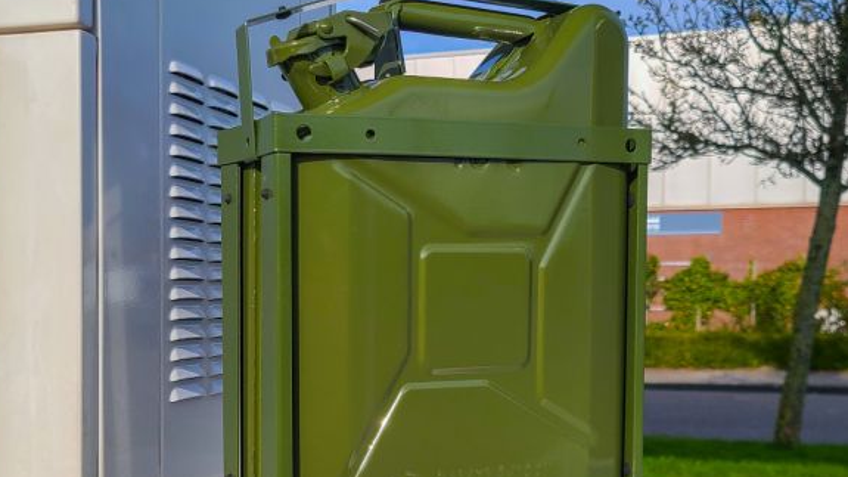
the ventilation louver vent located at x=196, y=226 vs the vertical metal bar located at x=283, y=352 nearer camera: The vertical metal bar
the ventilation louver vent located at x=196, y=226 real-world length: 288 millimeters
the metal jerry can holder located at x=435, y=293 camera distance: 1160 millimeters
